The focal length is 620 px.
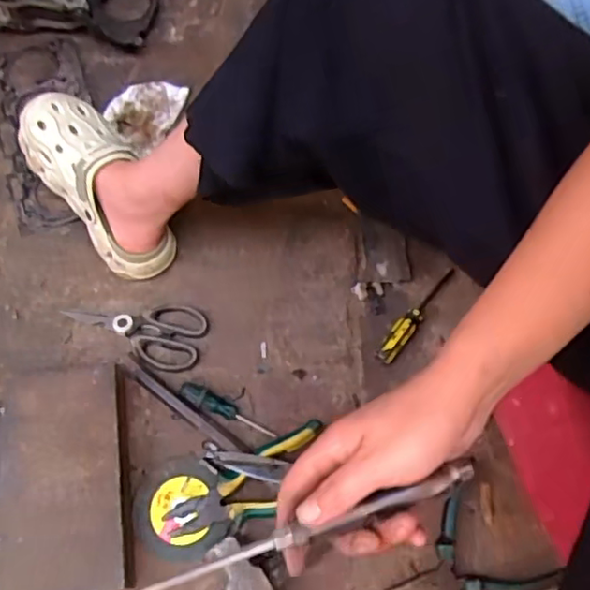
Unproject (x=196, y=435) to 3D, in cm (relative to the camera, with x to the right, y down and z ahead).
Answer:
(-11.0, 15.6, 70.2)

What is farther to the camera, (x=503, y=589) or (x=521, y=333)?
(x=503, y=589)

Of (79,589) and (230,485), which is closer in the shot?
(79,589)

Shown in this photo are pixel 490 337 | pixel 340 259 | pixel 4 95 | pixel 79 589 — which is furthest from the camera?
pixel 4 95

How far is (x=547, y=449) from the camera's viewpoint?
0.572 meters

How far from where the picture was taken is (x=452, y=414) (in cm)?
35.7

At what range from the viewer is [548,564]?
0.668 meters

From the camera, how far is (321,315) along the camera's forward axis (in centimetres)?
77.1

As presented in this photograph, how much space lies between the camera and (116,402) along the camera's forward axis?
0.657 meters

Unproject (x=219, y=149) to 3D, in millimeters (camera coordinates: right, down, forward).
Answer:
(-69, -133, 555)

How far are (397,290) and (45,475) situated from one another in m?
0.455

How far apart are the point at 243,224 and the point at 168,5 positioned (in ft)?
1.379

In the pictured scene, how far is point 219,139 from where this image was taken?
1.803ft

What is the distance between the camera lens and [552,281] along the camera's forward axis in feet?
1.194

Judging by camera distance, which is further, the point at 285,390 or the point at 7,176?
the point at 7,176

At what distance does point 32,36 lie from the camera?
36.34 inches

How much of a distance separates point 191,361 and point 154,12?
57.1 cm

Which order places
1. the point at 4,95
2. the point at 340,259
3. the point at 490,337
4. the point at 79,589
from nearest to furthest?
the point at 490,337 < the point at 79,589 < the point at 340,259 < the point at 4,95

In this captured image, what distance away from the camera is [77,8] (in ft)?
2.979

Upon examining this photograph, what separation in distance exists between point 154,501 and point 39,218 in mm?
391

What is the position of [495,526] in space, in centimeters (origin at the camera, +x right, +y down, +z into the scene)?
(21.2, 24.4, 68.7)

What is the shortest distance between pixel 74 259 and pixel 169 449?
0.888 feet

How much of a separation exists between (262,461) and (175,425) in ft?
0.368
